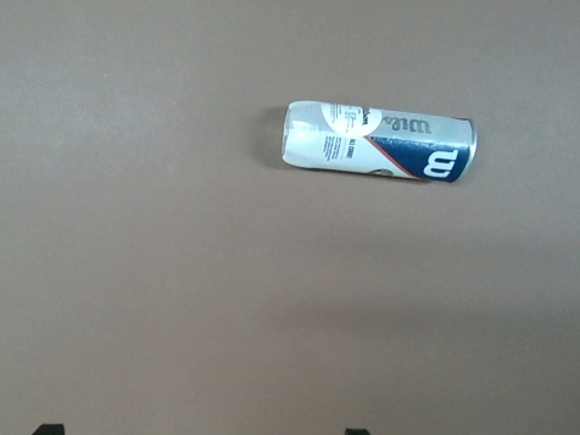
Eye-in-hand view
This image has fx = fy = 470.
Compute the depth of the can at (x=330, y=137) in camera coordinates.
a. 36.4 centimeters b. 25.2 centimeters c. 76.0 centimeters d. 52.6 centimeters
d
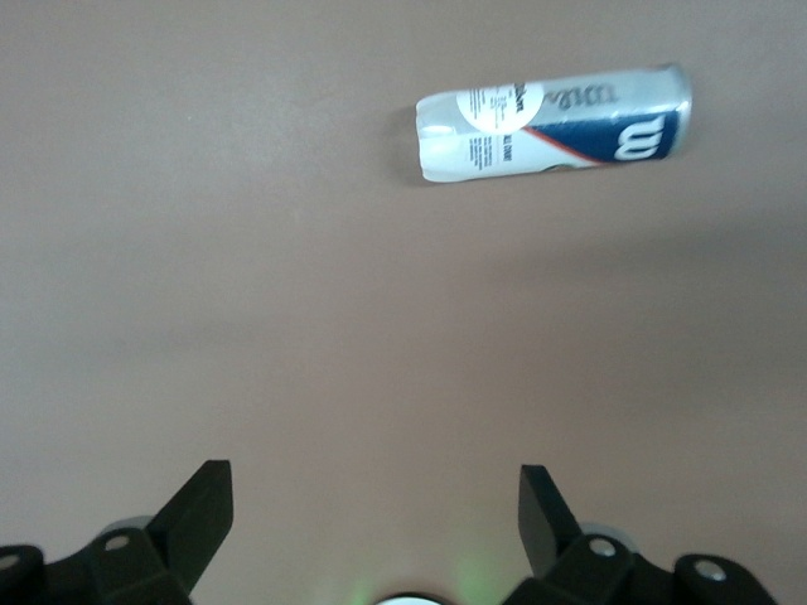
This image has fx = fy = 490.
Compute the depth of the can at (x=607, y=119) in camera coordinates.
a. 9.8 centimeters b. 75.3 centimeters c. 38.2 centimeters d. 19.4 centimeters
c
